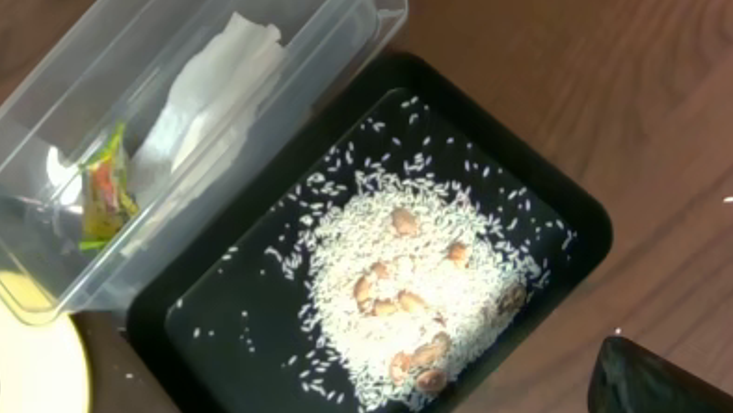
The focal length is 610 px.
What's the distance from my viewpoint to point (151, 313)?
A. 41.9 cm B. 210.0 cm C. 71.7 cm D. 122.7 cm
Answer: A
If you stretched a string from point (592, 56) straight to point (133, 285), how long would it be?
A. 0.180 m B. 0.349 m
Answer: B
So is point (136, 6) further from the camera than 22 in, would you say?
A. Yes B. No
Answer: B
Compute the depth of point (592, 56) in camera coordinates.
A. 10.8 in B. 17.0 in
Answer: B
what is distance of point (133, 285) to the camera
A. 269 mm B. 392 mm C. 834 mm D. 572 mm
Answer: B
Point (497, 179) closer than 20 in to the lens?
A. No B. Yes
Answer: B
